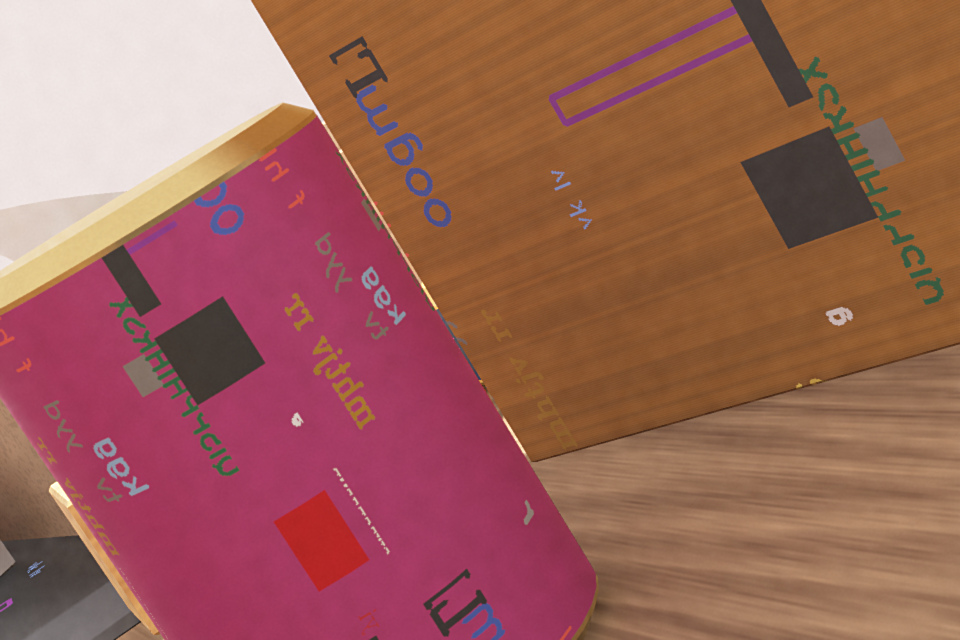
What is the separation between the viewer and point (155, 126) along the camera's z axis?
3.28 meters

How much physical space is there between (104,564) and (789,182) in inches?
8.90

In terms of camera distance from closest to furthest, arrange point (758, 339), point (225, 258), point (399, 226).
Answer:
point (225, 258) → point (758, 339) → point (399, 226)

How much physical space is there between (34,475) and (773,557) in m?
0.41

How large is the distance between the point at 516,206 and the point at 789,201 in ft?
0.22

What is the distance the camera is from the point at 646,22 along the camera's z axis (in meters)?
0.33

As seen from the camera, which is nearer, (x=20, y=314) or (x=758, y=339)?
(x=20, y=314)

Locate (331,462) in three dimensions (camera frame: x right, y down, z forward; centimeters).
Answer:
(-2.4, 2.3, 27.2)

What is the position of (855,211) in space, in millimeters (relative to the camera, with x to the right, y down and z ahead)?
(74, -21, 329)

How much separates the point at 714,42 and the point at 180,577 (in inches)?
5.73

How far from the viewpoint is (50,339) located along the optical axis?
0.875ft

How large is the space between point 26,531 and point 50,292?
1.471 feet

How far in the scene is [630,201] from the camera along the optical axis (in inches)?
14.05

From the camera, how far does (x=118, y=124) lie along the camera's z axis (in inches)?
127.69

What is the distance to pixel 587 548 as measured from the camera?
0.34 meters

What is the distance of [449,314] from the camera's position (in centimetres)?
40.2

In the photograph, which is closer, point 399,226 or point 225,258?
point 225,258

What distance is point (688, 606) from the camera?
0.29 meters

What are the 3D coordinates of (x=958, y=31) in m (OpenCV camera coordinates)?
(0.086, -0.052, 0.299)

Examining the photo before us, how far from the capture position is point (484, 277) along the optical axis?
0.39m

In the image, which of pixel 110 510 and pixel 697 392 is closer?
pixel 110 510

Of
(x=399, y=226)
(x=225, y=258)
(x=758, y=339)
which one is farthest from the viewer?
(x=399, y=226)

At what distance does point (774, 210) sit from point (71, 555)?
363 millimetres
